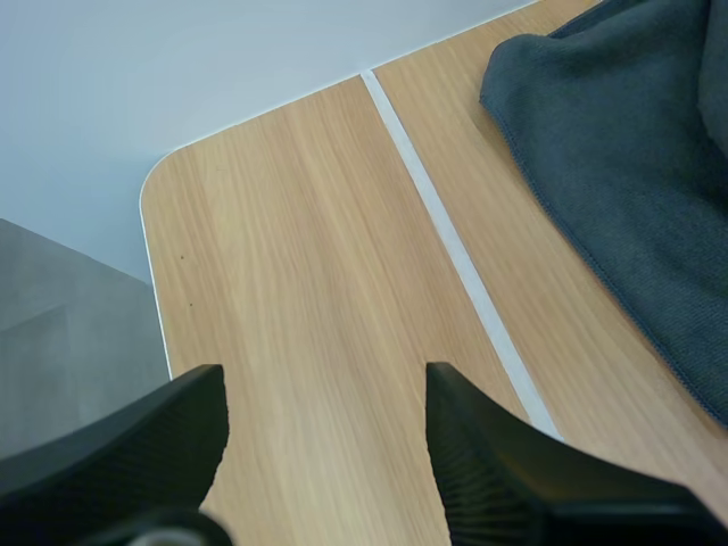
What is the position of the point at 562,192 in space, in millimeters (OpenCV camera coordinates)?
(135, -55, 310)

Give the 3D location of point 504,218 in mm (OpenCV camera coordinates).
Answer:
(94, -36, 312)

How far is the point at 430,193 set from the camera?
327 millimetres

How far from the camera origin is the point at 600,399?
0.867ft

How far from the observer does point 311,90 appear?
375mm

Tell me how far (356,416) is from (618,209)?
0.736ft

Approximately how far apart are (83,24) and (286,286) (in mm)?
200

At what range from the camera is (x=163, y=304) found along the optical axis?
33.4 centimetres

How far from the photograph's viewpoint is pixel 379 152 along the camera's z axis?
346 millimetres

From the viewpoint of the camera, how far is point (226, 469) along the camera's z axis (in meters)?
0.286

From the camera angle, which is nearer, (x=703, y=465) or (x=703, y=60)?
(x=703, y=465)

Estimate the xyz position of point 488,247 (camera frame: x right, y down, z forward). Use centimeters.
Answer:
(8.1, -1.6, 30.7)

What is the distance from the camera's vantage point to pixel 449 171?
33.1cm

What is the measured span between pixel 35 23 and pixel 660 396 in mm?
419

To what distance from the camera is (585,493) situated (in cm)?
5.3

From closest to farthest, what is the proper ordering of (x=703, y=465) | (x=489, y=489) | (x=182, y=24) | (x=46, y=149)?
1. (x=489, y=489)
2. (x=703, y=465)
3. (x=182, y=24)
4. (x=46, y=149)

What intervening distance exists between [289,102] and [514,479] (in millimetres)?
372

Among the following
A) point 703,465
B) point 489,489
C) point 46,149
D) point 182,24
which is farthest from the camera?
point 46,149

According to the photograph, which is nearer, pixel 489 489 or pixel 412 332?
pixel 489 489

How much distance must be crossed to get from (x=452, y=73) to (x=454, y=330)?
21.3 centimetres

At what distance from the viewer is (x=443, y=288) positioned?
30.2cm

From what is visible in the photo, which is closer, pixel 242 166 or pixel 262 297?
pixel 262 297

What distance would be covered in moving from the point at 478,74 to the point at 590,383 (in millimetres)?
249
